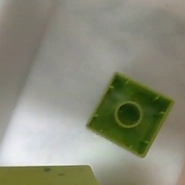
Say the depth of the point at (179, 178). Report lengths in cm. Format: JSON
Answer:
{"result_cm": 18.1}
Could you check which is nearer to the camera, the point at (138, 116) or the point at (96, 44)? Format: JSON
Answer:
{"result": "point at (138, 116)"}
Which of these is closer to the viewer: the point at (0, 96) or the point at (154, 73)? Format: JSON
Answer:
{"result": "point at (0, 96)"}
